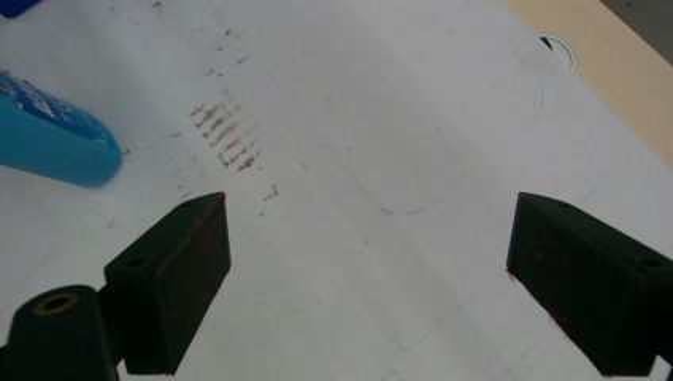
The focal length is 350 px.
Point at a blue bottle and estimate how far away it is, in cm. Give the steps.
Position in the image: (59, 146)
Edges: (44, 176), (64, 102)
Size in pixels = √((64 − 44)² + (176 − 102)²) = 77 px
True size ≈ 5.9 cm
Distance from the camera = focal length × true size ÷ size in pixels = 350 × 5.9 ÷ 77 = 26.8 cm
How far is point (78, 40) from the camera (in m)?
0.333
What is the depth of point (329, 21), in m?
0.328
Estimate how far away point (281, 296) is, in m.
0.282
